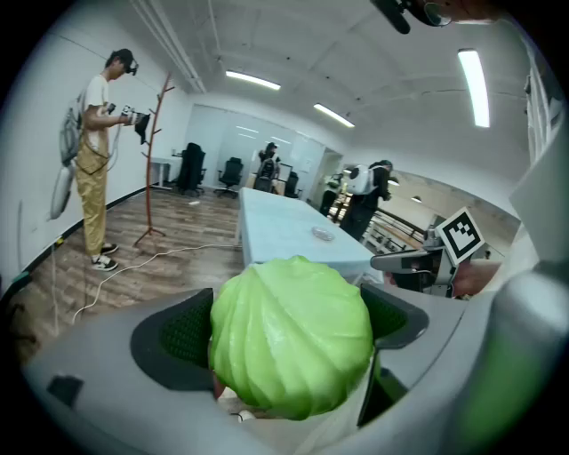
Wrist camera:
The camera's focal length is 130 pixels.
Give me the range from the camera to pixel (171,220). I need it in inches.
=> 60.1 in.
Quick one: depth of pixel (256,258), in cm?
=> 46.7 cm.
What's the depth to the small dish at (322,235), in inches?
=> 33.9 in.
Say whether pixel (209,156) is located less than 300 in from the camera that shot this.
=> Yes.
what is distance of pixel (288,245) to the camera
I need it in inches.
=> 24.6 in.
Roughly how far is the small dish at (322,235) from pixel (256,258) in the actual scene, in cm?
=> 52.5 cm.
